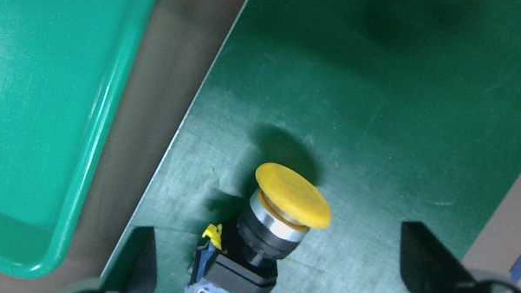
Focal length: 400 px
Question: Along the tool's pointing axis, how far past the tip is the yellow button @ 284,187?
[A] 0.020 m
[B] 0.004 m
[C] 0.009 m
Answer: A

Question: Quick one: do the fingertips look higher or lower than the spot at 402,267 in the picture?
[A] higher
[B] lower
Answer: A

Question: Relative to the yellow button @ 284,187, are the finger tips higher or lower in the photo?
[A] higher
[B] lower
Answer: B

